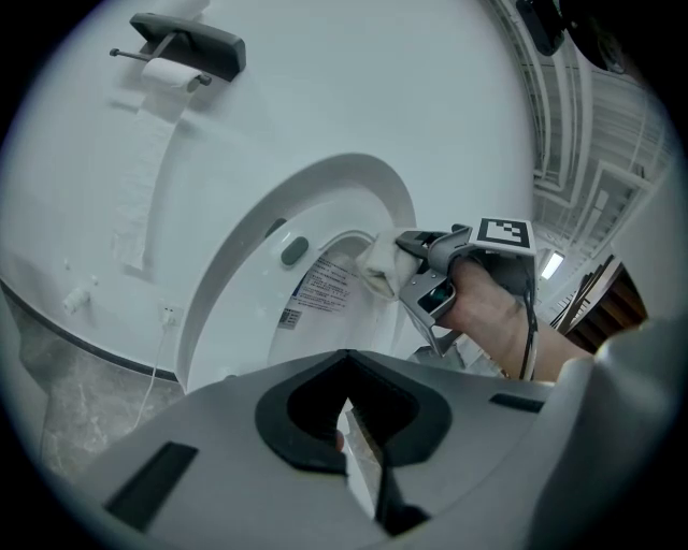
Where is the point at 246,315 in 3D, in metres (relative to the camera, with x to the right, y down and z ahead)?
(-0.105, 0.045, 0.156)

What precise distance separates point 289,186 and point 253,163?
7.99 inches

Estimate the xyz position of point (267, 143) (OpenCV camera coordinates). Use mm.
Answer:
(-157, -265, 258)

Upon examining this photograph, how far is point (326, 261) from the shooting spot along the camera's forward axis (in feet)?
0.890

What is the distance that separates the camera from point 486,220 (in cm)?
13.7

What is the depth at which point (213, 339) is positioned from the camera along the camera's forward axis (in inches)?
5.33

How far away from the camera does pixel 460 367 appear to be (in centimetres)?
166.2

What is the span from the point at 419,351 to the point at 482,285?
5.218 ft

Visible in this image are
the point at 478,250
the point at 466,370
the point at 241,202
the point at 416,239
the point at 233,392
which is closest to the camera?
the point at 233,392

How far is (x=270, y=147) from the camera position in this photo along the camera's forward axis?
265 millimetres

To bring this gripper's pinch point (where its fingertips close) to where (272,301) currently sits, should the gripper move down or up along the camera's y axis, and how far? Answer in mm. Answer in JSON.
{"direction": "up", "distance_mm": 22}

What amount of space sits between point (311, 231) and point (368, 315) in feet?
0.750

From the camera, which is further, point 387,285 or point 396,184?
point 396,184

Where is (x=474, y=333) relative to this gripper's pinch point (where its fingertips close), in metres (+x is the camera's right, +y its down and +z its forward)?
(0.111, 0.002, 0.010)

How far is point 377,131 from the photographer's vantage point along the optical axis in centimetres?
32.8

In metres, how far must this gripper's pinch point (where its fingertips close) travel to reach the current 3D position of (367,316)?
0.243

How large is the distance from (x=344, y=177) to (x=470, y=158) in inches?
26.52

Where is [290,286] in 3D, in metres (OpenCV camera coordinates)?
(-0.063, 0.015, 0.185)

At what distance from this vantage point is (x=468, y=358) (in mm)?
1845

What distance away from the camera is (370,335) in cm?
32.5

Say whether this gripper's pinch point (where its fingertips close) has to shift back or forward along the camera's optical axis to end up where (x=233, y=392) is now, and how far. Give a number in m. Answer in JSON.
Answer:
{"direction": "back", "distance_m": 0.057}

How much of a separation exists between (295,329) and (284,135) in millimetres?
388

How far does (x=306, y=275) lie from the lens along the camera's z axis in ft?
0.847

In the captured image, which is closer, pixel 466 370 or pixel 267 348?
pixel 267 348

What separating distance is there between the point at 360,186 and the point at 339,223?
0.101m

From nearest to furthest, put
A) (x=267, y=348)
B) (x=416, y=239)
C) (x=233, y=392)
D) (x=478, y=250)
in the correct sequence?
(x=233, y=392) → (x=478, y=250) → (x=267, y=348) → (x=416, y=239)
